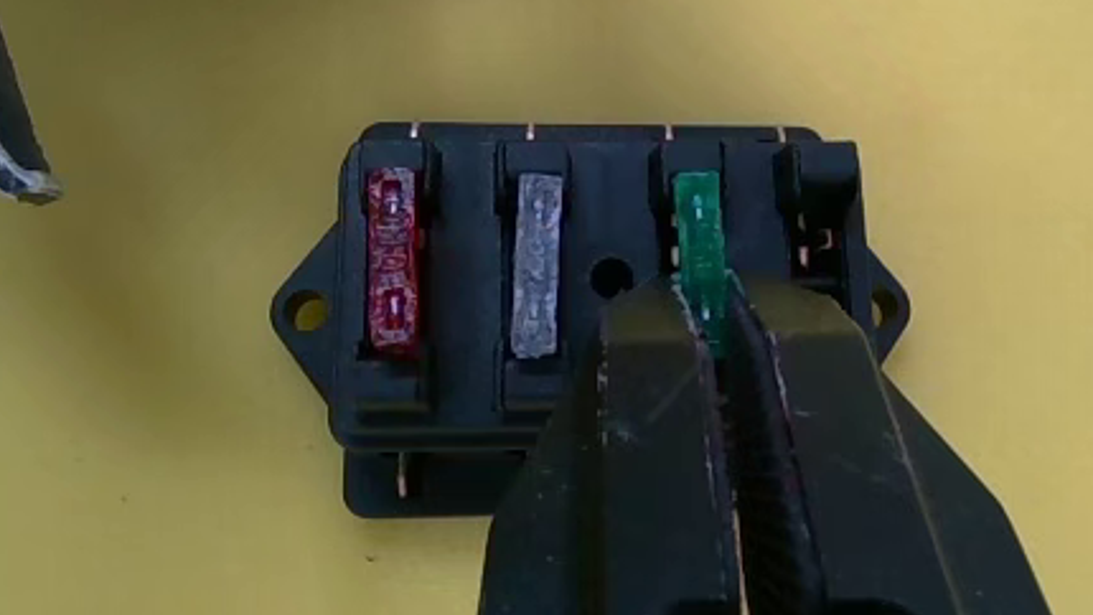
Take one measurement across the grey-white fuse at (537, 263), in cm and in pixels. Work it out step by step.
True size ≈ 2.2 cm
Edge pixels: (534, 360), (540, 174)
Apparent size = √((540 − 534)² + (360 − 174)²) = 186 px
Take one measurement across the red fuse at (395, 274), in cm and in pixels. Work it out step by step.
True size ≈ 2.2 cm
Edge pixels: (395, 168), (395, 357)
Apparent size = 357 − 168 = 189 px
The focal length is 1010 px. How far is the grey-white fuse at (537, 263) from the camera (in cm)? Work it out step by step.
Distance from the camera = focal length × true size ÷ apparent size = 1010 × 2.2 ÷ 186 = 11.9 cm
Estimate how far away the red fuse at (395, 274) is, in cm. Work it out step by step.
Distance from the camera = focal length × true size ÷ apparent size = 1010 × 2.2 ÷ 189 = 11.8 cm
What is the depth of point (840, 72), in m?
0.15
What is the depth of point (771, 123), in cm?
14.5
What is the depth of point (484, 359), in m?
0.12
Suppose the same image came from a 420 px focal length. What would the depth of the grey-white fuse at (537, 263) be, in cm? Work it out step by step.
Distance from the camera = focal length × true size ÷ apparent size = 420 × 2.2 ÷ 186 = 5.0 cm
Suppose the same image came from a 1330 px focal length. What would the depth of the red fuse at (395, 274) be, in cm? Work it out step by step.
Distance from the camera = focal length × true size ÷ apparent size = 1330 × 2.2 ÷ 189 = 15.5 cm
